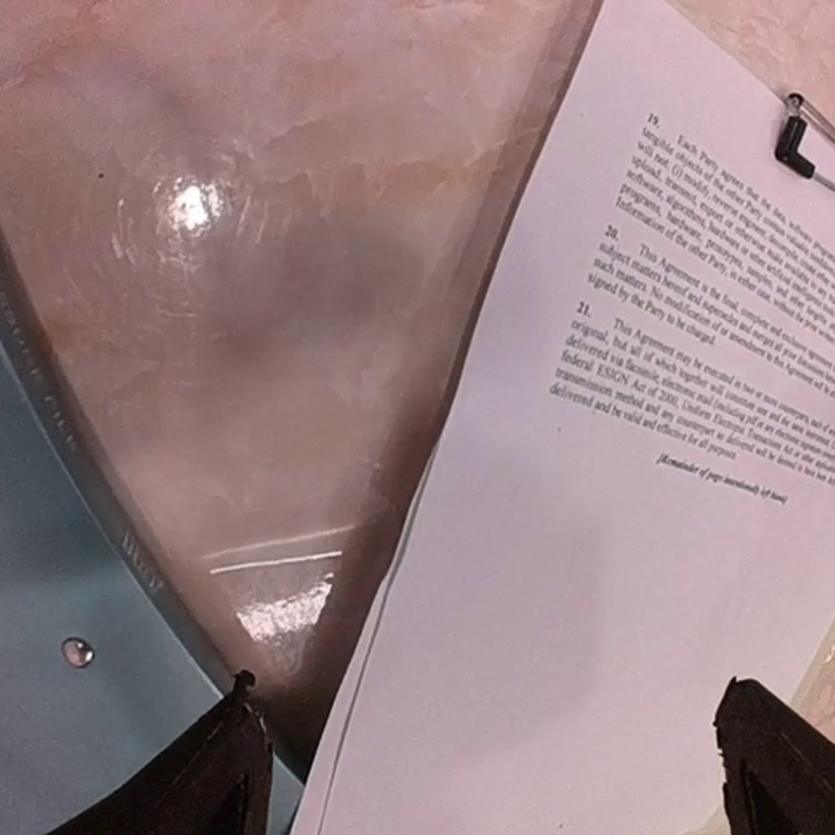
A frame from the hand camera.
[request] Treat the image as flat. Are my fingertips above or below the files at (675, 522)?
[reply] The fingertips appear below the files at (675, 522) in the image.
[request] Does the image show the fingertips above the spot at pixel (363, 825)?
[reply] Yes.
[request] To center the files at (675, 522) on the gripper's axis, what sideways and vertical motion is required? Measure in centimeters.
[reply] Shift 6.1 centimetres right and 2.7 centimetres down.
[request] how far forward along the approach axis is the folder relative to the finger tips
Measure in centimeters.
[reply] That'd be 1.2 centimetres.
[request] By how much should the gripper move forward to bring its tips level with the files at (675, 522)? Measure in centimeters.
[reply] Still 9.4 centimetres.
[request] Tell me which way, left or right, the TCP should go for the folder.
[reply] Should be left.
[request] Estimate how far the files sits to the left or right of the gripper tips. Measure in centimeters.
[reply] Something like 6.1 centimetres right.
